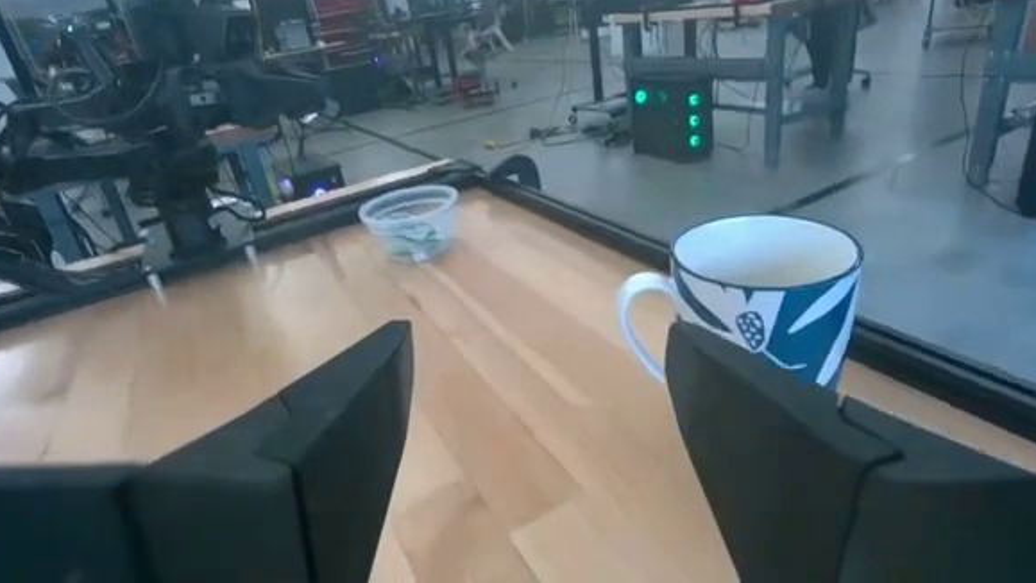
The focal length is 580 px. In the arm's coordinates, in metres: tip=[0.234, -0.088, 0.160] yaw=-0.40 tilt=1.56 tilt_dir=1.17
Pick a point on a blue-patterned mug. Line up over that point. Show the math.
Blue-patterned mug: at (781, 317)
Going straight down, the gripper lands: below the picture
Error right in the picture ≈ 0.105 m
Error up in the picture ≈ 0.134 m
Picture right, in the arm's axes = (cos(yaw), sin(yaw)) = (cos(-0.40), sin(-0.40)) = (0.921, -0.389)
Picture up, in the arm's axes = (-sin(yaw), cos(yaw)) = (0.389, 0.921)
Move = error right × picture right + error up × picture up = 0.105 × (0.921, -0.389) + 0.134 × (0.389, 0.921) = (0.149, 0.083) m
Goal = tip + move = (0.234, -0.088) + (0.149, 0.083) = (0.383, -0.005) m
Length of the move = √(0.149² + 0.083²) = 0.171 m
Lined up to begin with (within 0.02 m)? 0.171 ≥ 0.02, so no
